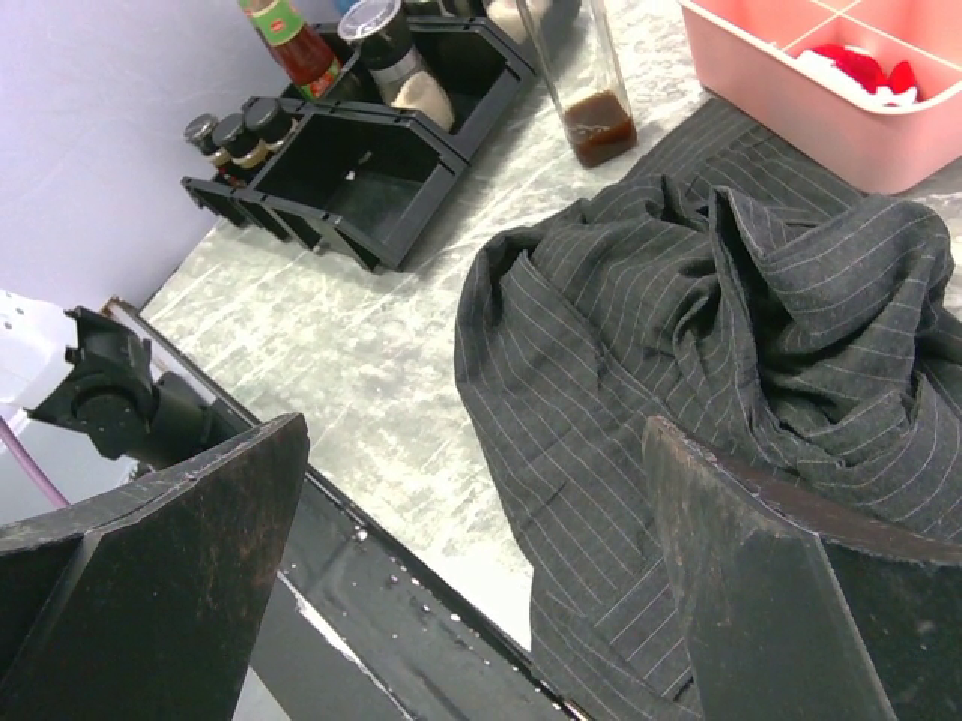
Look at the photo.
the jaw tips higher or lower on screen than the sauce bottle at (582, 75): lower
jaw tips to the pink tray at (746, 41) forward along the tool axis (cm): 34.4
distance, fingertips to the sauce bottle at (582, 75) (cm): 39.7
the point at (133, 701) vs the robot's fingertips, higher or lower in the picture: lower
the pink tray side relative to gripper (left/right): right
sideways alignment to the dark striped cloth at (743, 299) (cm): 12.6 right
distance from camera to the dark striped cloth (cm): 28.7
